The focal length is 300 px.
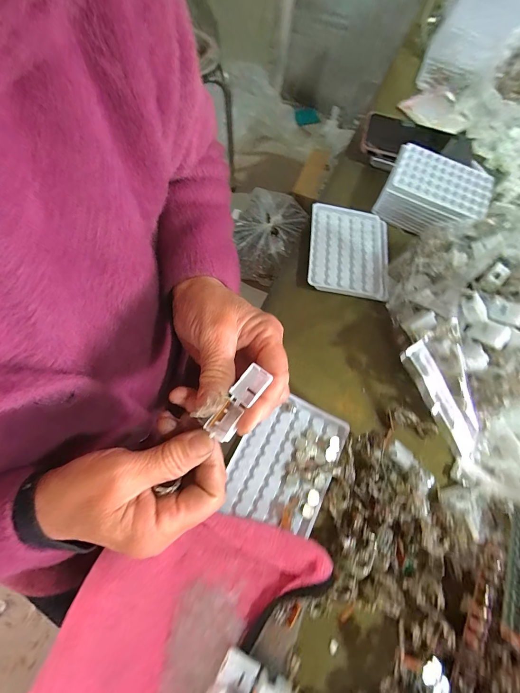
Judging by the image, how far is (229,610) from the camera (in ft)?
0.800

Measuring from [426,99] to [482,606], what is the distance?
760 millimetres

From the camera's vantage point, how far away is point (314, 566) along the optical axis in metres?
0.247

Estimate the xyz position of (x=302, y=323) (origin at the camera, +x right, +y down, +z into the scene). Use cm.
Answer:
(5.2, -2.8, 36.3)

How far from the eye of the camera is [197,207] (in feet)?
0.938

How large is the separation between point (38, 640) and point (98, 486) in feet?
3.310

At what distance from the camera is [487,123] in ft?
1.699

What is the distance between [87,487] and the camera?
178 millimetres

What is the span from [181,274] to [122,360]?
89 mm

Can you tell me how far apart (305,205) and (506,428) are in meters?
1.165

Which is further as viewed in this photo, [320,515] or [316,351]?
[316,351]

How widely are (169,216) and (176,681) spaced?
375 millimetres

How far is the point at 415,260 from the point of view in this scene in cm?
35.3

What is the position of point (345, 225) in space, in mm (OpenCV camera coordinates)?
(121, -171, 423)

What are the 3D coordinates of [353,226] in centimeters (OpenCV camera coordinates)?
(13.3, -17.0, 42.4)

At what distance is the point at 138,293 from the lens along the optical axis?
0.770ft

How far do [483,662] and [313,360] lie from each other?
273 millimetres

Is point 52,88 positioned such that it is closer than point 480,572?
Yes

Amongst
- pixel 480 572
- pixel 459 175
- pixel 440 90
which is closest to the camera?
pixel 480 572

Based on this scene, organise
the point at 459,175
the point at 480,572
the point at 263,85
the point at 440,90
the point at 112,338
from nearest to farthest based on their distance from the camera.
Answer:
1. the point at 112,338
2. the point at 480,572
3. the point at 459,175
4. the point at 440,90
5. the point at 263,85

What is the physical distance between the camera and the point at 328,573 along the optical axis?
24.3cm

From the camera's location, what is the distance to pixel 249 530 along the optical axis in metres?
0.255

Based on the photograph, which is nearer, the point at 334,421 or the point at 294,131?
the point at 334,421
